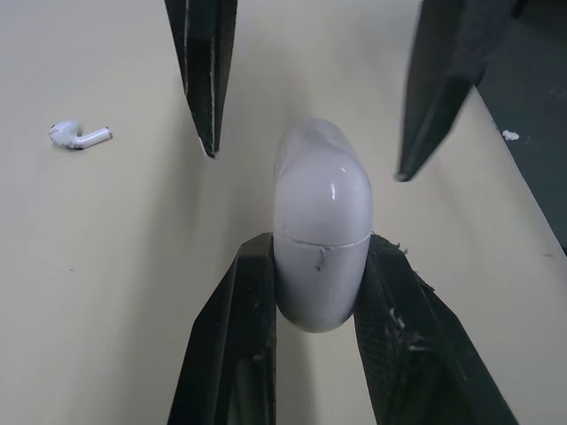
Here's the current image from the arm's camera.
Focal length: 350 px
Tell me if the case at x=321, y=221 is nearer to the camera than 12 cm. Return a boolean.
True

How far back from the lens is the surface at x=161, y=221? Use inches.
The surface at x=161, y=221 sits about 7 in away.

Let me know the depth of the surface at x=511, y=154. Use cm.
22 cm.

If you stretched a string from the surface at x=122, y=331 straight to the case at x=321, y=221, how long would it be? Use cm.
About 12 cm.

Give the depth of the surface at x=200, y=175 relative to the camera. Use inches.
The depth is 8 in.

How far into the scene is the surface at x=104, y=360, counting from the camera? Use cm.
The surface at x=104, y=360 sits about 14 cm away.

